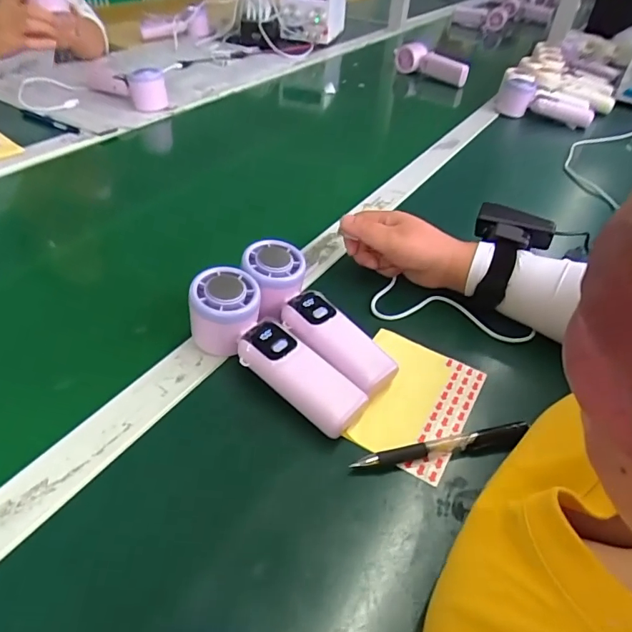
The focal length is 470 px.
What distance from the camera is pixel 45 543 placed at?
0.283 meters

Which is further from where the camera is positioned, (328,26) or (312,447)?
(328,26)

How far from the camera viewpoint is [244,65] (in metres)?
1.036

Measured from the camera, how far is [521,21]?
4.956ft

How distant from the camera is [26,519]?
0.946 ft

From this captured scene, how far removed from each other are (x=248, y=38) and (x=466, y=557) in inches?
47.34

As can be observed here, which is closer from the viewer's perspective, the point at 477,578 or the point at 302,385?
the point at 477,578

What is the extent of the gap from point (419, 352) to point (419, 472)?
0.116 m

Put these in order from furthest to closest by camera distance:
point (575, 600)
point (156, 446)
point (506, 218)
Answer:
point (506, 218), point (156, 446), point (575, 600)

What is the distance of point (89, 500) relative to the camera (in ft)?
0.984

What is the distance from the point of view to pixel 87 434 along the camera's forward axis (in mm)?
336

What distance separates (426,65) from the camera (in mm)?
992

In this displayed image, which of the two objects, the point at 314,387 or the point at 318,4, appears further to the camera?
the point at 318,4

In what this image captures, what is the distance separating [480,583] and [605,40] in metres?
1.353

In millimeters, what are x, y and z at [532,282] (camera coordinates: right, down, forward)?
(191, -30, 416)

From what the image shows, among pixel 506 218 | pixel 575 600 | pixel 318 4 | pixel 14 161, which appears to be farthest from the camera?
pixel 318 4

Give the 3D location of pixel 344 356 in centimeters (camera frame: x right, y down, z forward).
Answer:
(2.3, 3.2, 37.0)

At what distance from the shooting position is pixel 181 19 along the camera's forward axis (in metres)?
1.147

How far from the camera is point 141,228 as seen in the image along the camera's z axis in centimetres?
105.8

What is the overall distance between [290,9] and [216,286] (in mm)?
1049

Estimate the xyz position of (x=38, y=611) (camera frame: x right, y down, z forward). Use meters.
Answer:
(-0.156, 0.167, 0.265)

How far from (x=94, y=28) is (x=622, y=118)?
3.594 ft

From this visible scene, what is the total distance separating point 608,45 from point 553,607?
1.354 m
